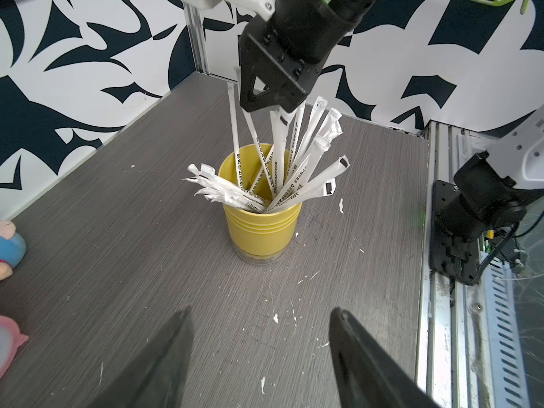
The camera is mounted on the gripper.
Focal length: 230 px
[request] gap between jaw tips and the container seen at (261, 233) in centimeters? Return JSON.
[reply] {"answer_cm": 20.1}
